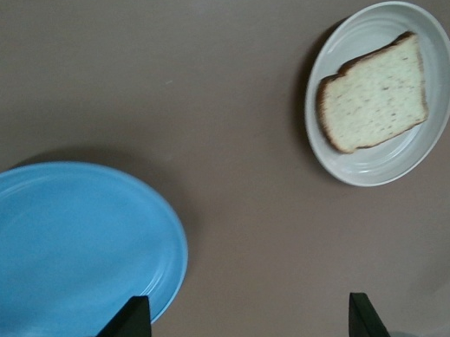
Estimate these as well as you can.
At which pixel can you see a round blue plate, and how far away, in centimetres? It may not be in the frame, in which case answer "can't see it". (75, 249), 30.6 centimeters
